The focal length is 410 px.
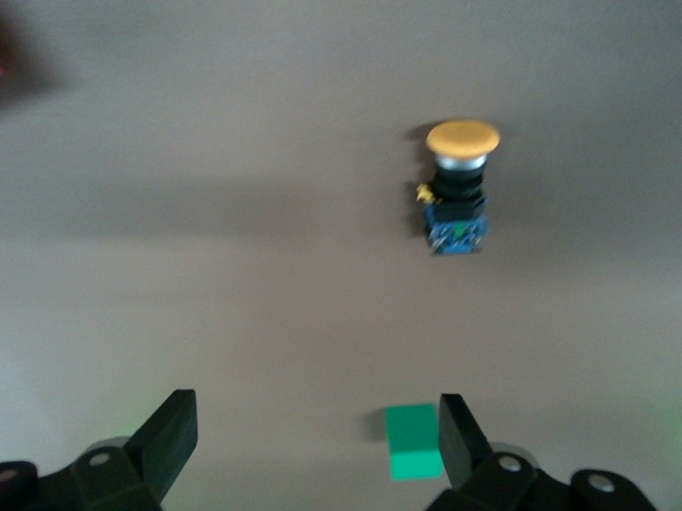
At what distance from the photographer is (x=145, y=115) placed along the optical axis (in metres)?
0.238

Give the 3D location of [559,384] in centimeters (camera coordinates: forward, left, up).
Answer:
(39.9, -21.0, -12.2)

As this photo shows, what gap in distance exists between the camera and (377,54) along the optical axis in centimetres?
22.3

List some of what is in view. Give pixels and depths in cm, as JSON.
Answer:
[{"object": "button", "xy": [458, 192], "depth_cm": 24.2}]

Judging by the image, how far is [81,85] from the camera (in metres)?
0.227

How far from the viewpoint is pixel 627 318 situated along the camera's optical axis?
0.348 m

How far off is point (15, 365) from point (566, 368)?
1.642 feet

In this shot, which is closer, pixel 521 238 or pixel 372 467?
pixel 521 238

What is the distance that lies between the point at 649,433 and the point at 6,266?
634mm

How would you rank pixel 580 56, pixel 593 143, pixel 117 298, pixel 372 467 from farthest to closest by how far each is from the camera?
pixel 372 467, pixel 117 298, pixel 593 143, pixel 580 56

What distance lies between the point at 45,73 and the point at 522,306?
35.7cm

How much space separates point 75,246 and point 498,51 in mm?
301

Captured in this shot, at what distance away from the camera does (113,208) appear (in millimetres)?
273

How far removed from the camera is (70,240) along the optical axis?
11.29 inches

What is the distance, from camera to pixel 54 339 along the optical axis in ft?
1.130

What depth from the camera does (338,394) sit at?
15.67 inches

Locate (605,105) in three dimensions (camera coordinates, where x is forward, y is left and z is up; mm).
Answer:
(243, -155, 92)

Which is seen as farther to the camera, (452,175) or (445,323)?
(445,323)
